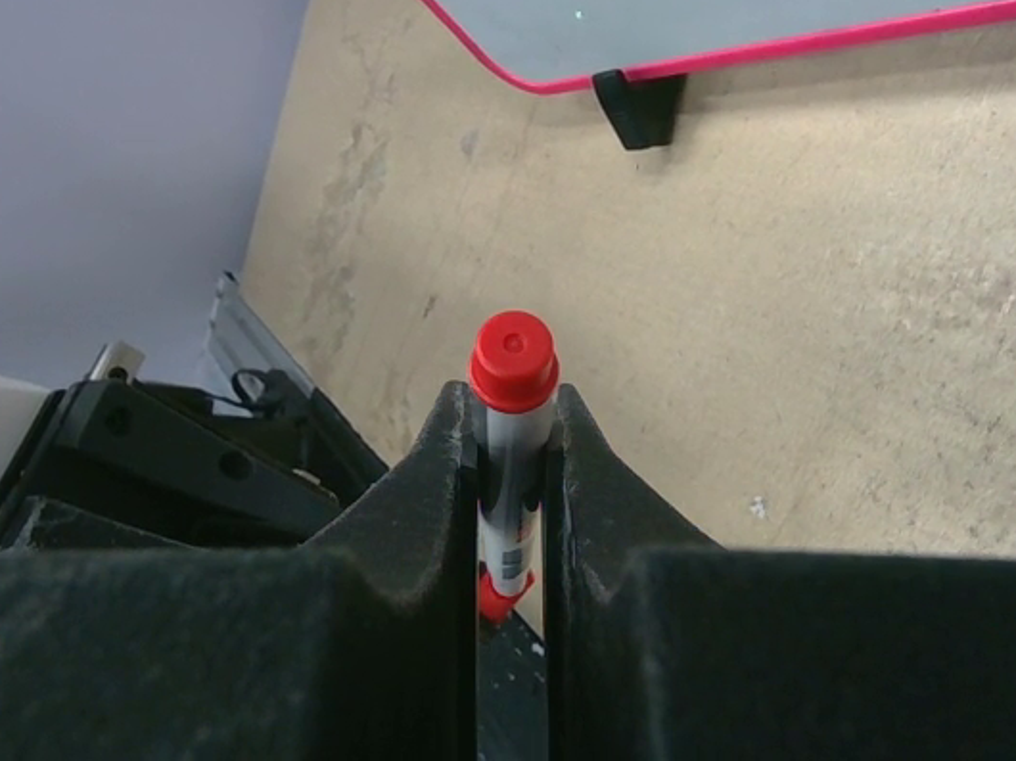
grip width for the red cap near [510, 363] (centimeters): 1.1
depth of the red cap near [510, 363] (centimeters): 10.9
